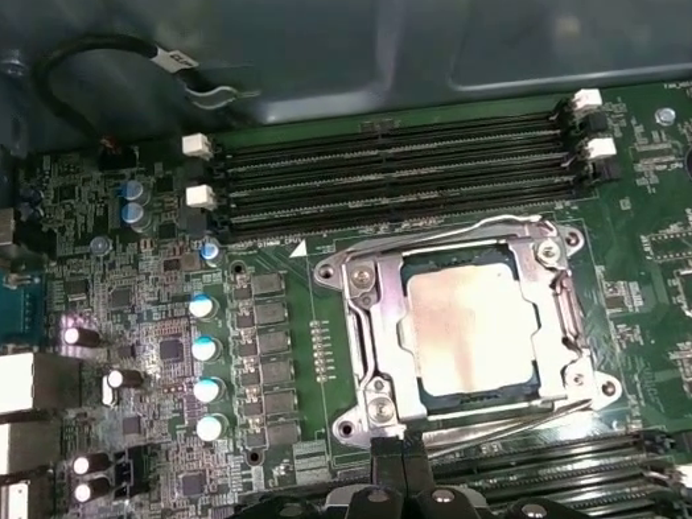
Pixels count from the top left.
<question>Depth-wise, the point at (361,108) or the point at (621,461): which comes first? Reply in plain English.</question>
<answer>Weighing the point at (361,108) against the point at (621,461) for camera distance, the nearer is the point at (621,461).</answer>
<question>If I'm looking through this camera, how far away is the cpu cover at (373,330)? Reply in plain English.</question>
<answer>The depth of the cpu cover at (373,330) is 18.5 cm.</answer>
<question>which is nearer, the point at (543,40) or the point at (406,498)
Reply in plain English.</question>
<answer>Weighing the point at (543,40) against the point at (406,498) for camera distance, the nearer is the point at (406,498).</answer>
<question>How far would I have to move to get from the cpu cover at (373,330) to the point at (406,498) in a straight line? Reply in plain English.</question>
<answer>The Euclidean distance from the cpu cover at (373,330) to the point at (406,498) measures 7.2 cm.</answer>
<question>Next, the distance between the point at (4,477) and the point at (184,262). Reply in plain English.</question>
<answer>The direct distance between the point at (4,477) and the point at (184,262) works out to 8.4 cm.</answer>
